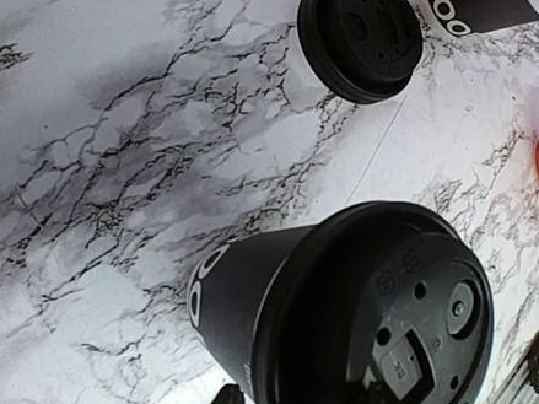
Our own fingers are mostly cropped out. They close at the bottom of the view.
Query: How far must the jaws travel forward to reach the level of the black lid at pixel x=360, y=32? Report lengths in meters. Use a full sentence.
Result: The gripper's remaining advance to be level with the black lid at pixel x=360, y=32 is 0.192 m.
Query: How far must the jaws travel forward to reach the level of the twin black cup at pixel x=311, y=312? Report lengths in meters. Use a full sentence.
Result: The gripper's remaining advance to be level with the twin black cup at pixel x=311, y=312 is 0.012 m.
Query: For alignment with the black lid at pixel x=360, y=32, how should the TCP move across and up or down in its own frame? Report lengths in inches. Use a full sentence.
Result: The sideways and vertical offset from the gripper's axis to the black lid at pixel x=360, y=32 is 1.3 in to the right and 2.8 in up.
